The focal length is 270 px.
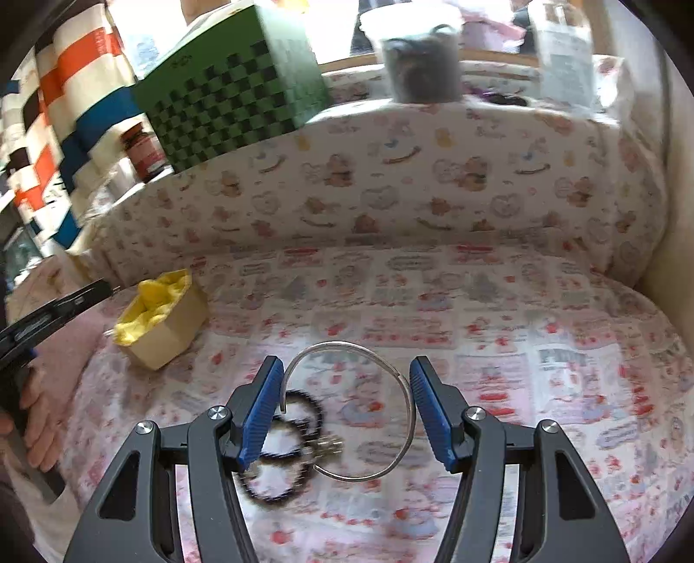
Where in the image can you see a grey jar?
(423,65)

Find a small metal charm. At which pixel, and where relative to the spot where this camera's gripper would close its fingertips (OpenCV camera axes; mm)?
(330,446), offset (-11, 61, 19)

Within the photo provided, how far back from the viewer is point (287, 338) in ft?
0.719

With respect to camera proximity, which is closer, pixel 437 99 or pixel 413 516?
pixel 413 516

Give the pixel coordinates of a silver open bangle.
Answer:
[335,344]

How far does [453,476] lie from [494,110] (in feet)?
0.909

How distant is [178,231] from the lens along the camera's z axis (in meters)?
0.350

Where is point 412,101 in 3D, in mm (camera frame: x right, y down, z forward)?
(61, -176, 194)

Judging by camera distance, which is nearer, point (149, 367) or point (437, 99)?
point (437, 99)

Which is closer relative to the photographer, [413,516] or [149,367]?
[413,516]

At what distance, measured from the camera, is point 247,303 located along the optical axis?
0.263m

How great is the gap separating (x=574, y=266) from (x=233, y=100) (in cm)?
36.1

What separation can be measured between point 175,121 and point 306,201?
0.584 feet

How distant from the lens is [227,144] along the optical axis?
0.696 feet

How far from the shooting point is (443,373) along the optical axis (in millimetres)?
165

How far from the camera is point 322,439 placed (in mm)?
152

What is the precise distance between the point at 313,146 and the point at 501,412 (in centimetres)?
26.8

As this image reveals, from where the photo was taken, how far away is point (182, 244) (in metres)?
0.372

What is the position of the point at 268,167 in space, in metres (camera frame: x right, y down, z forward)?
(-0.083, -0.133, 0.252)

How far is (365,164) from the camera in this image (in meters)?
0.233
